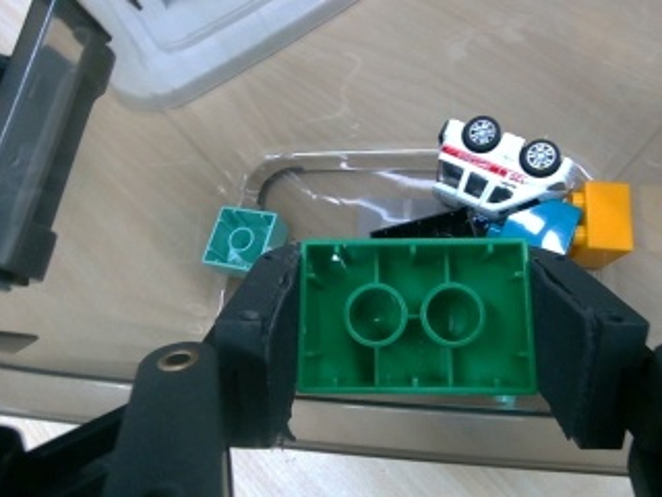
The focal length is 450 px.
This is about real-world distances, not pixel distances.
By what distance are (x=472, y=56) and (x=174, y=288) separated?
223mm

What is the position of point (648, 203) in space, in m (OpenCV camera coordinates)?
(0.165, -0.023, 0.218)

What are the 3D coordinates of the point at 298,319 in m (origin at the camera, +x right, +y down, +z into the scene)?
(-0.006, 0.014, 0.090)

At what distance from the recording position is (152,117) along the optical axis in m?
0.302

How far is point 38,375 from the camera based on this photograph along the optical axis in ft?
0.364

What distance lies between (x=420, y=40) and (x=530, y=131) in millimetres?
94

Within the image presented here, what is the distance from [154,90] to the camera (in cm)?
29.5

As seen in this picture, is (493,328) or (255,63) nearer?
(493,328)

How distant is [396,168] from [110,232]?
17.3 cm

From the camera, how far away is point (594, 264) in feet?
0.658

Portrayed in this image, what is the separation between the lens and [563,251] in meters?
0.185

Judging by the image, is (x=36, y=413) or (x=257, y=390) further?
(x=36, y=413)

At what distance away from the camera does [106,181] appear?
0.959 ft

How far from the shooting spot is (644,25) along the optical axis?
25.3 centimetres

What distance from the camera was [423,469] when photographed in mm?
201

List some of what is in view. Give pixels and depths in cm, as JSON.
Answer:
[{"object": "small teal square brick", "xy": [241, 239], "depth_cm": 23.3}, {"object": "white toy car", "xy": [501, 164], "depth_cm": 19.5}, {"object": "green rectangular plastic building brick", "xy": [414, 315], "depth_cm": 8.8}, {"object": "orange-yellow brick", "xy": [603, 222], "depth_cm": 18.4}]

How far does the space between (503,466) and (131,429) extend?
0.223 feet

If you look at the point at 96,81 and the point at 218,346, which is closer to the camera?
the point at 218,346
